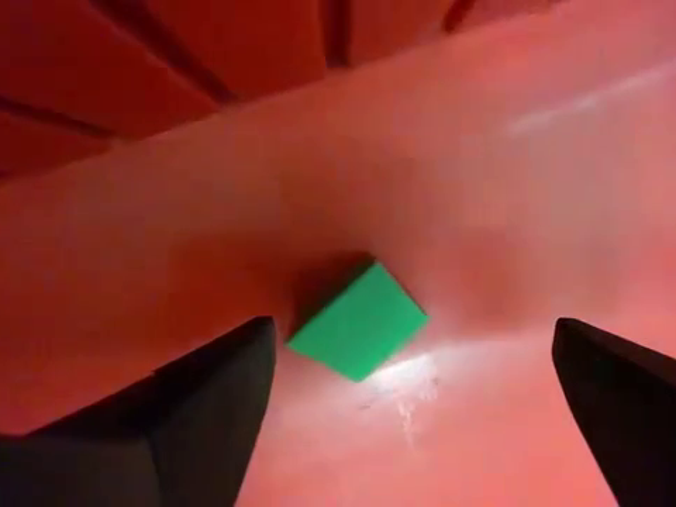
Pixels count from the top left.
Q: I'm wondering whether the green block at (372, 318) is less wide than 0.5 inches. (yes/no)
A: no
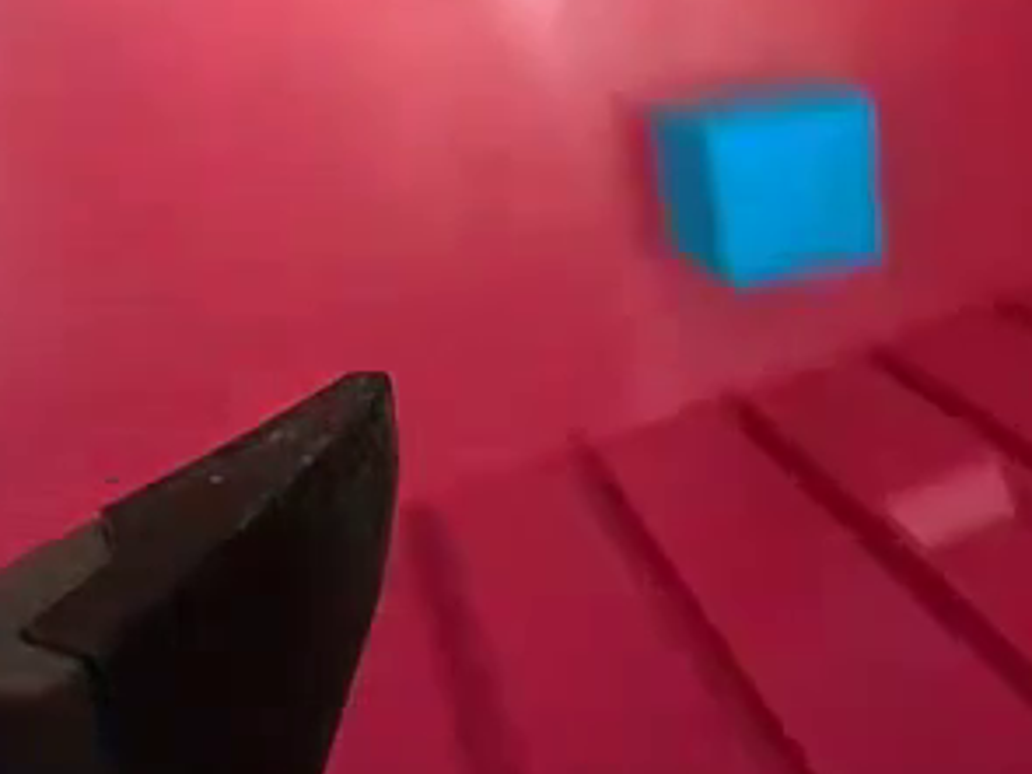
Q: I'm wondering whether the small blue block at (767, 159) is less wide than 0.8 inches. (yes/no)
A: no
